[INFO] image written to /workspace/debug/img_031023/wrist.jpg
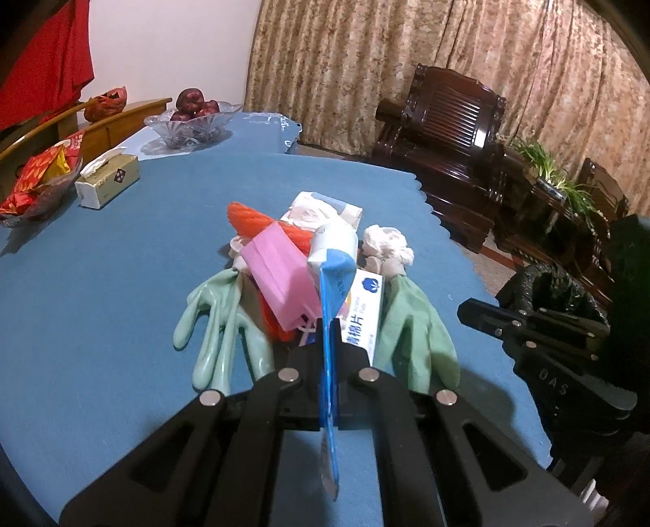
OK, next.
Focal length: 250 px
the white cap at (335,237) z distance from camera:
0.132 meters
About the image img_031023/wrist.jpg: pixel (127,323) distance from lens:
0.177 meters
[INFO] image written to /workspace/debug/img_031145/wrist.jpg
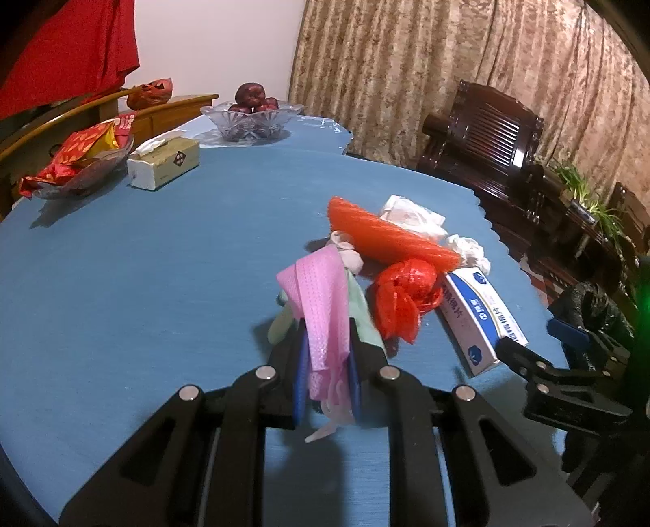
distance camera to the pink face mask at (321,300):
0.116 meters
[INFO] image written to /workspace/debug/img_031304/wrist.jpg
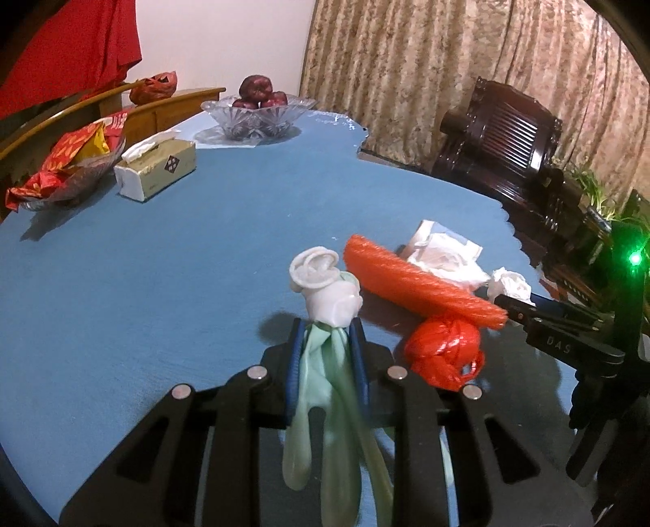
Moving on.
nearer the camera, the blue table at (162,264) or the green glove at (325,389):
the green glove
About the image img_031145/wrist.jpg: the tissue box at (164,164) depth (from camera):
0.316 meters
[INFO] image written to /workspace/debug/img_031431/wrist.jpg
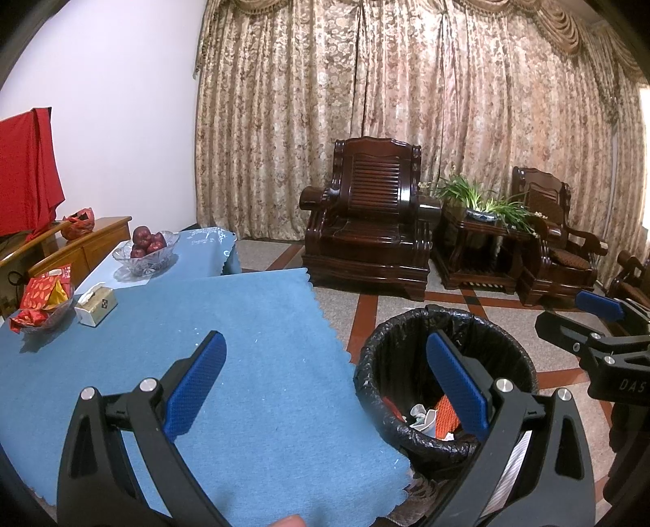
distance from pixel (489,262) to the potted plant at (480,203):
0.555 meters
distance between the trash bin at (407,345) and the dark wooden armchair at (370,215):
1.553 meters
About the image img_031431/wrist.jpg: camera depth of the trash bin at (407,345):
0.484 meters
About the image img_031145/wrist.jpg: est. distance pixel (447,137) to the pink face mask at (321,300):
1.377 meters
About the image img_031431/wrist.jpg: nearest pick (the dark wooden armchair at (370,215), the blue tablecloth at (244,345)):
the blue tablecloth
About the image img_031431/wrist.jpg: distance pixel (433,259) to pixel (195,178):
2.563 meters
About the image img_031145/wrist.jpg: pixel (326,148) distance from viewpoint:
0.564 meters
